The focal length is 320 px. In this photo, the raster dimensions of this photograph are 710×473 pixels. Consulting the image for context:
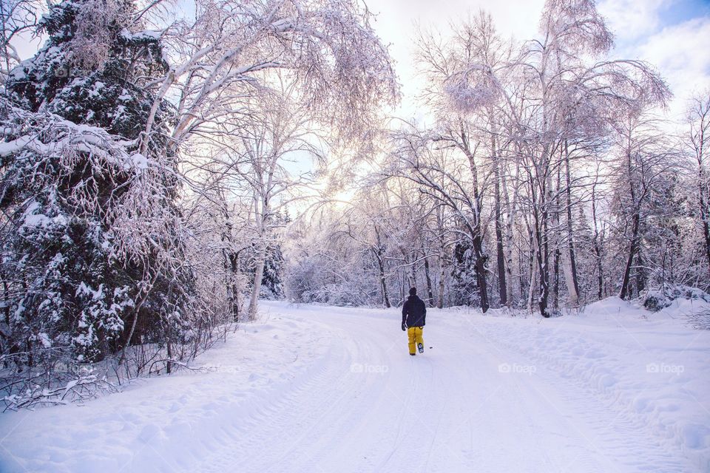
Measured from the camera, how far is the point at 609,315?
12.4m

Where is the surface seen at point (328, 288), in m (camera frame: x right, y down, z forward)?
(-2.81, 5.59, 34.66)

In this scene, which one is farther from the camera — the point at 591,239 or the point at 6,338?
the point at 591,239

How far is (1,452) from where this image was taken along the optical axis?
10.6ft

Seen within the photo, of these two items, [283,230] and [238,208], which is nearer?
[238,208]

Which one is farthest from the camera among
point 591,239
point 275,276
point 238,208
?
point 275,276

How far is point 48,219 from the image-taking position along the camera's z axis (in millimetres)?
5406

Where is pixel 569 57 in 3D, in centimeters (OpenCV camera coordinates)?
(857, -716, 1290)

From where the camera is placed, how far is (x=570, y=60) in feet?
43.0

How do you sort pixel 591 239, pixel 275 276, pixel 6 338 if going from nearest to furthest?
pixel 6 338
pixel 591 239
pixel 275 276

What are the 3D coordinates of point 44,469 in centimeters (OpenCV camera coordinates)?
(-299, 225, 311)

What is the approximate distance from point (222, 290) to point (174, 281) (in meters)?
2.35

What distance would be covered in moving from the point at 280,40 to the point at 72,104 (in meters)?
4.10

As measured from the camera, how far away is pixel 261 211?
14414 millimetres

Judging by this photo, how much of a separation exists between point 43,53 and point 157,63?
1.95 metres

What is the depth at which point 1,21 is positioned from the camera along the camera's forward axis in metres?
5.70

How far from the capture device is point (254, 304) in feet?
49.2

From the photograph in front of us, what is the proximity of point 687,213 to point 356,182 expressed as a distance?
16.3m

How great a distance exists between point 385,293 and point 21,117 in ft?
75.8

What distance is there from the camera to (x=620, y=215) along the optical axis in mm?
17109

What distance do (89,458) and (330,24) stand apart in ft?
20.5

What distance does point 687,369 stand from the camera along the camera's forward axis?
5.32 metres

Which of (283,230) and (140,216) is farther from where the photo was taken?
(283,230)
